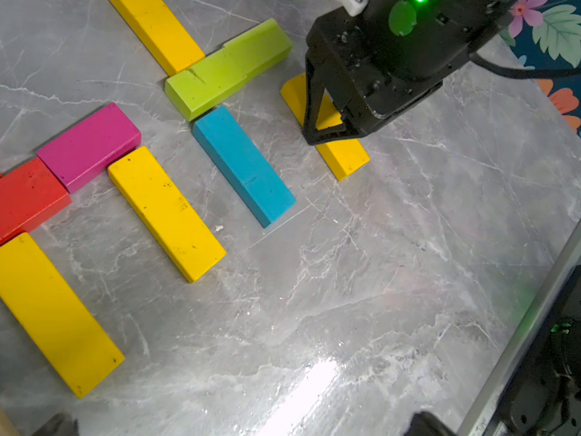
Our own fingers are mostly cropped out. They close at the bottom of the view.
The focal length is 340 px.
How much farther forward along the approach axis is the green crossbar at pixel column 232, row 64 than the fingertips?
A. 109.3 centimetres
B. 51.2 centimetres
C. 23.9 centimetres
Answer:
C.
How far to the left or right of where the gripper is pointing is the green crossbar at pixel column 232, row 64?
Answer:
left 1.4 centimetres
How far should the fingers shift up or down, in the wrist frame, to be in line with the green crossbar at pixel column 232, row 64?
A. up 7.9 centimetres
B. down 7.9 centimetres
Answer:
A.
